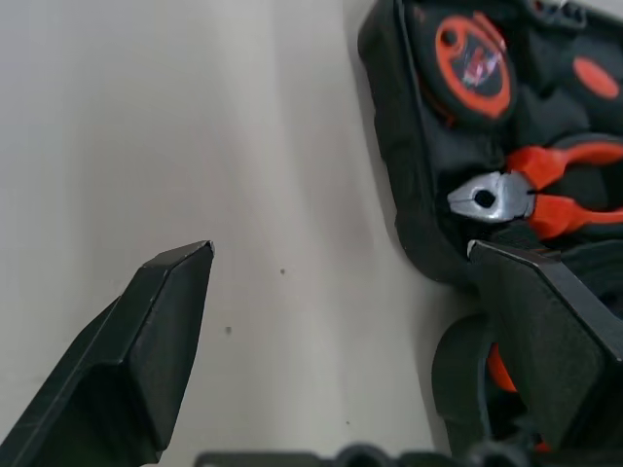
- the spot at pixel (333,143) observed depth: 17.9 cm.
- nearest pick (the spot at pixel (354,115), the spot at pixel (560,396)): The spot at pixel (560,396).
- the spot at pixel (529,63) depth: 19.8 cm.
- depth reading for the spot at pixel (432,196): 15.4 cm.
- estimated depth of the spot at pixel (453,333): 16.3 cm.
